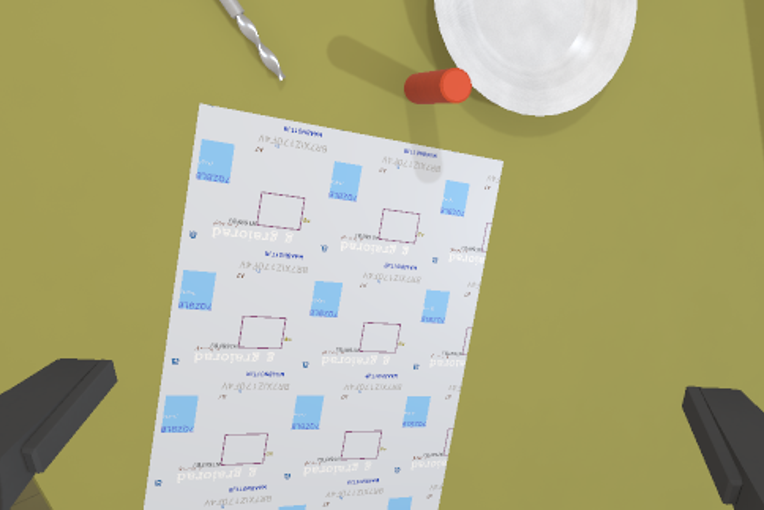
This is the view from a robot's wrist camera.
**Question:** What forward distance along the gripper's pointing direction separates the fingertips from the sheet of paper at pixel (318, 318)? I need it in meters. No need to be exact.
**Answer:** Around 0.28 m forward.

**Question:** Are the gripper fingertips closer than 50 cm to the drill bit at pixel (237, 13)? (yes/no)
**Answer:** yes

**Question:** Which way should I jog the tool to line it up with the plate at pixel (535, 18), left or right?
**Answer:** right

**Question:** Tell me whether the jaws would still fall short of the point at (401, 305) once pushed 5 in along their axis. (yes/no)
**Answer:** yes

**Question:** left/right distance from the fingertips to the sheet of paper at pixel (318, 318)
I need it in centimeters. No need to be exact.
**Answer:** My estimate is 10 cm left.

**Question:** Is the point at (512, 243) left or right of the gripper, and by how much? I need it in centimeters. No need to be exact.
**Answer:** My estimate is 4 cm right.

